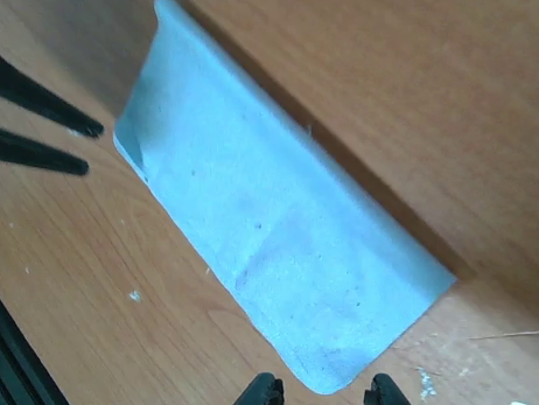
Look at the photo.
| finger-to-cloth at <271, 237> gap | 0.070m. |
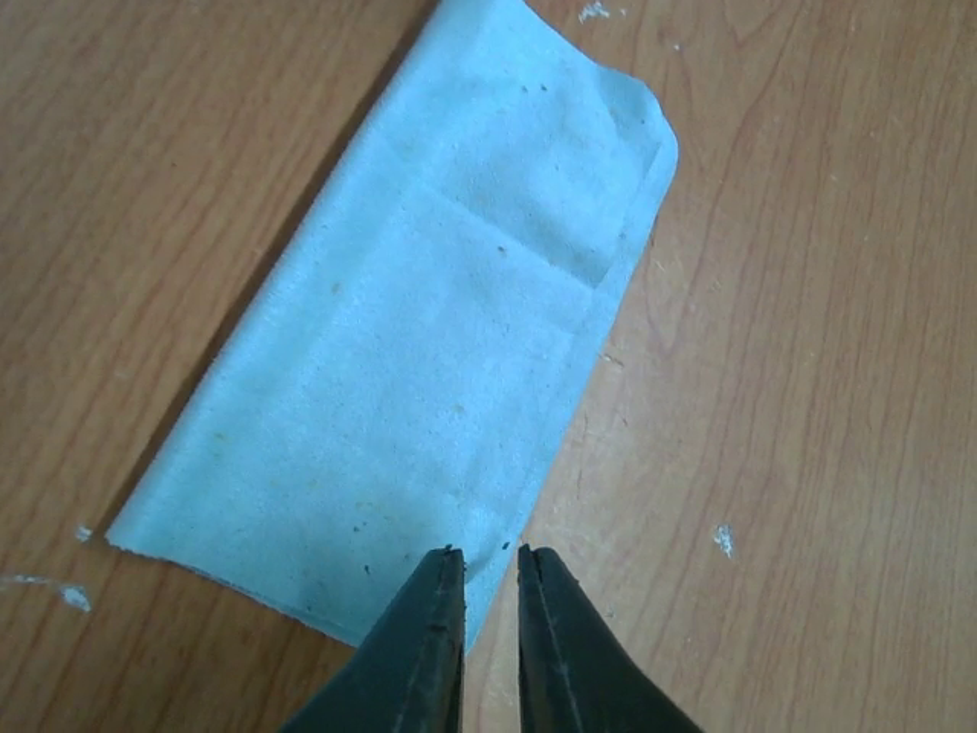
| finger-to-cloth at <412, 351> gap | 0.048m. |
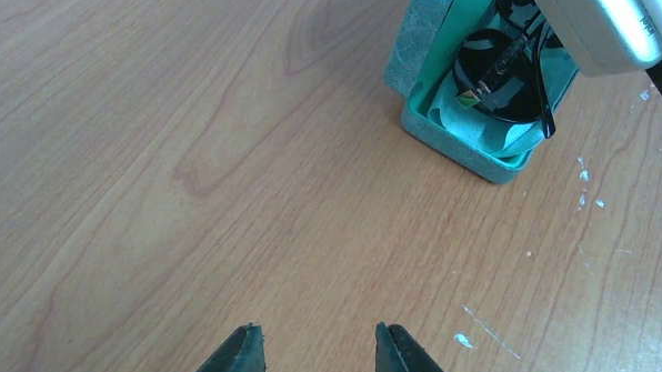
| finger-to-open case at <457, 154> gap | 0.152m. |
